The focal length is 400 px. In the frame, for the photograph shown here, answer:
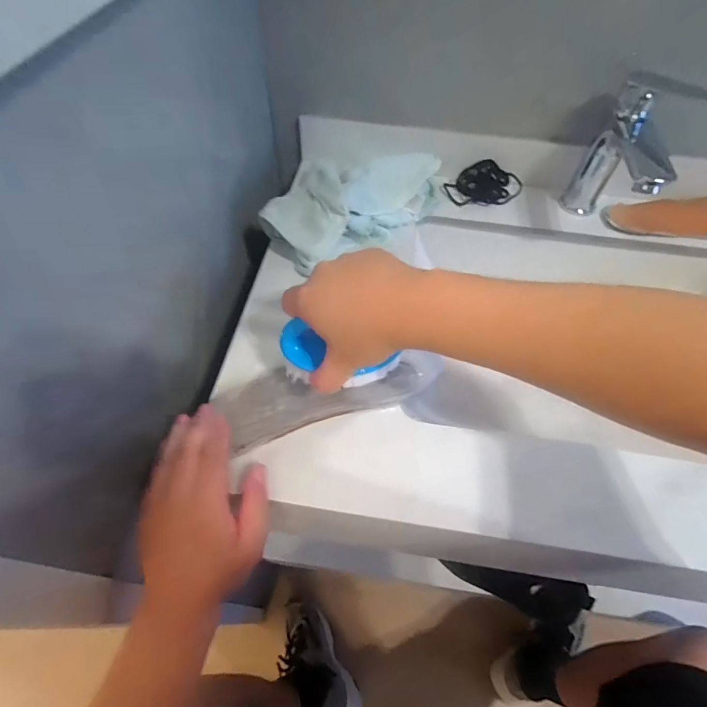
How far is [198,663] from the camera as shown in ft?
0.937

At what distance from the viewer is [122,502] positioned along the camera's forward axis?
37.6 centimetres

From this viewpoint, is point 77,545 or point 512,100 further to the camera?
point 512,100

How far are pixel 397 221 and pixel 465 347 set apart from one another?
28.5 centimetres

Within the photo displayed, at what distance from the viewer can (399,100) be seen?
28.34 inches

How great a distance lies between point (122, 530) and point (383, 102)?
2.504 feet

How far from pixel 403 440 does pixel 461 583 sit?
449 millimetres

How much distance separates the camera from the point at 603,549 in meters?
0.325

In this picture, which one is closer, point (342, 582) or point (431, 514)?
point (431, 514)

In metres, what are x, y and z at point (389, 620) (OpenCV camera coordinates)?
(0.089, 0.650, 0.975)

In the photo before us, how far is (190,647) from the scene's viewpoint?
0.922ft

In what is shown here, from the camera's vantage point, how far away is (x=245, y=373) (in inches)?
15.57

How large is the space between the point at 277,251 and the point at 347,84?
427mm

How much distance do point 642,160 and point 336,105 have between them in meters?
0.517

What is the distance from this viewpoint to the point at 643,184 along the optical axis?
0.405m

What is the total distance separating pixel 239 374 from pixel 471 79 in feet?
2.041

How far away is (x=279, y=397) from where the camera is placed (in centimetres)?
37.7

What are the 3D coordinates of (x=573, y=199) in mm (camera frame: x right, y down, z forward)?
(308, -215, 561)

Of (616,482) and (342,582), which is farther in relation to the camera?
(342,582)

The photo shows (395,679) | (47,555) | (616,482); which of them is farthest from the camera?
(395,679)

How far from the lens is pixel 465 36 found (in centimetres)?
62.7

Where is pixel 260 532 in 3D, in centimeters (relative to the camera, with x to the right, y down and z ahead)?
(-7.3, 14.2, 31.7)

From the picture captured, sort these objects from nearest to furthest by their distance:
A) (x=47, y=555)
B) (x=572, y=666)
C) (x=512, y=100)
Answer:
(x=47, y=555)
(x=512, y=100)
(x=572, y=666)
